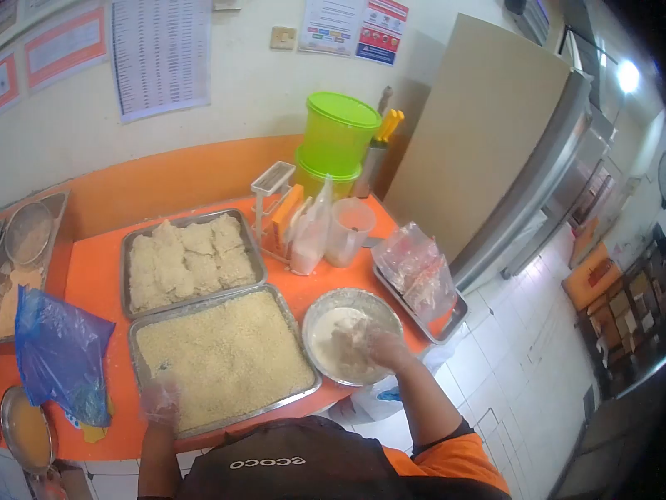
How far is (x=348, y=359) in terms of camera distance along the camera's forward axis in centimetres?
50.9

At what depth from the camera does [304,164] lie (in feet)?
2.268

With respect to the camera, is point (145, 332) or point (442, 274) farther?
point (442, 274)

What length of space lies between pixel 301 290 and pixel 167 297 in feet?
1.122

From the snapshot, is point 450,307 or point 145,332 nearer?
point 145,332

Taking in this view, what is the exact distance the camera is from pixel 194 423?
0.361 metres

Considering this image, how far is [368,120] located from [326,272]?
43.1 centimetres

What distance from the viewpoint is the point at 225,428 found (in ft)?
1.164

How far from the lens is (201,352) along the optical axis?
47.4 cm

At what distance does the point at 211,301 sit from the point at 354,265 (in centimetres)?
39.9

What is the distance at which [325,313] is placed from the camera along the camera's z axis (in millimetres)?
601

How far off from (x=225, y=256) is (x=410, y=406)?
1.747ft

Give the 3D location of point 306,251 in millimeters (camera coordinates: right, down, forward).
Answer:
(-66, 5, 647)

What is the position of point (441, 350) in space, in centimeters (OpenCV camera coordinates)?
(40.0, 35.4, 81.0)

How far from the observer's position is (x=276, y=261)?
69.5cm

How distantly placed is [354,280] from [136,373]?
59.1cm

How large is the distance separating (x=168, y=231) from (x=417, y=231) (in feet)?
2.254

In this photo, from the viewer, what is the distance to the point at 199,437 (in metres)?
0.331

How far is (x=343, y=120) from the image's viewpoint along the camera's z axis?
578 mm

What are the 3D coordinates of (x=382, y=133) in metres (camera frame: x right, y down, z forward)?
(0.175, -0.385, 0.780)
